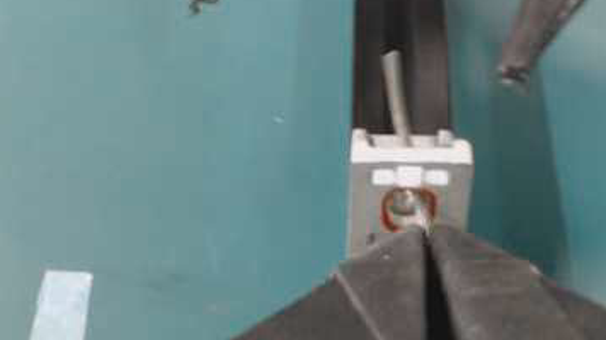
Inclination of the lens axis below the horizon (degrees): 50°
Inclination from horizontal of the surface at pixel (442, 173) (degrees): 90°
